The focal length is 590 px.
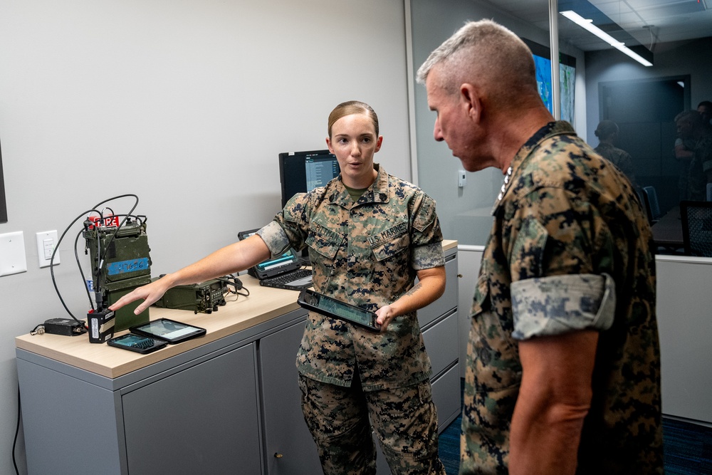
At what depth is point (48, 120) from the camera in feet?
6.33

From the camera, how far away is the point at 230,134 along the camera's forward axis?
8.44 ft

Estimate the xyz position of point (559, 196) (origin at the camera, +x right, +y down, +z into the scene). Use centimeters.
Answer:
(29, -6, 85)

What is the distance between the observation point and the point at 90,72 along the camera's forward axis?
204 centimetres

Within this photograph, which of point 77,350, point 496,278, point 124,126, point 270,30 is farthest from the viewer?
point 270,30

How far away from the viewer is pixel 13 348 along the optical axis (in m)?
1.87

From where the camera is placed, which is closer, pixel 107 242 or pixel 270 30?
pixel 107 242

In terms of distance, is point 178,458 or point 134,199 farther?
point 134,199

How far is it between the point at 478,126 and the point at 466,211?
8.77 feet

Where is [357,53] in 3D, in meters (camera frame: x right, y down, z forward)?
(0.01, -1.03, 3.33)

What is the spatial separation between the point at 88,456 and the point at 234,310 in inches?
24.3

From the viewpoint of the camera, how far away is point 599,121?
315cm

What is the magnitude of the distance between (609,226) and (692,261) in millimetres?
2355

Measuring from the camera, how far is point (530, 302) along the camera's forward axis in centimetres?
84

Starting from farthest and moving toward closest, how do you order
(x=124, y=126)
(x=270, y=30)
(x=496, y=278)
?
(x=270, y=30)
(x=124, y=126)
(x=496, y=278)

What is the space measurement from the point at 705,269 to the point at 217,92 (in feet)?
7.89

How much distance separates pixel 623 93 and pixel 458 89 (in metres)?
2.45

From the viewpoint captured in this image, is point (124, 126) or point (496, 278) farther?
point (124, 126)

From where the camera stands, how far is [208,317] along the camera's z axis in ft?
6.34

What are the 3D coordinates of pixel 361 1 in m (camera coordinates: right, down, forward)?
(0.03, -1.34, 3.35)

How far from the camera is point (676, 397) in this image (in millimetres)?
2969

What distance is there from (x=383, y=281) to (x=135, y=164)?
1.07 meters

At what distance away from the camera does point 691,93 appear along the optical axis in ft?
9.46
